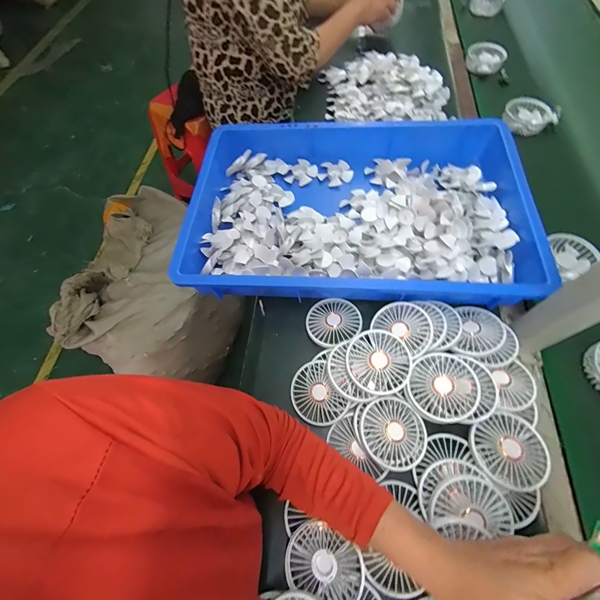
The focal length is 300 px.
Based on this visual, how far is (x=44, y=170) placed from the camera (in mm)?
1697

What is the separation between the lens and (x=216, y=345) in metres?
1.070

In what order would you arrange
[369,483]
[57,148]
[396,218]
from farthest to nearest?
[57,148]
[396,218]
[369,483]

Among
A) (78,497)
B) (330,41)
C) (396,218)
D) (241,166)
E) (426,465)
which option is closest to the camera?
(78,497)

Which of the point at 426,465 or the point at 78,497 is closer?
the point at 78,497

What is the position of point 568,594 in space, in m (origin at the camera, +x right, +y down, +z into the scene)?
(0.189, 0.207, 0.211)

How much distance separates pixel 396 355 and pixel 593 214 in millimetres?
527

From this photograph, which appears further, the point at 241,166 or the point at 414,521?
the point at 241,166

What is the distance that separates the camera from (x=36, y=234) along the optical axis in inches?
61.23

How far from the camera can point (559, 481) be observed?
0.371 m

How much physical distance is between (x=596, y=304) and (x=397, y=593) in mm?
387

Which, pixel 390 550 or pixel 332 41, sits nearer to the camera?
pixel 390 550

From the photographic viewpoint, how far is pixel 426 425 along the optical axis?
0.414 metres

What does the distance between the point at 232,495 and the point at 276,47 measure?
34.59 inches

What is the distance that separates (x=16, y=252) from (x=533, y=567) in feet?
6.365

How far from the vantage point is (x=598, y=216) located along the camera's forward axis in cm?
57.8

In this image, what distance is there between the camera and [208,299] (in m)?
1.001

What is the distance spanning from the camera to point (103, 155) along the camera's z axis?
1.742 meters

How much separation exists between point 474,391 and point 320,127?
55.1 centimetres

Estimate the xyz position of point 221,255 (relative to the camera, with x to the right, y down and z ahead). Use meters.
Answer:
(-0.137, -0.078, 0.526)

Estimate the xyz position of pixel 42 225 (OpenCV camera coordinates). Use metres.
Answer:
(-1.370, -0.396, 1.592)

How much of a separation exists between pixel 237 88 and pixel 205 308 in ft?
2.149

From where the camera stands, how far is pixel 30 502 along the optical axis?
0.133m
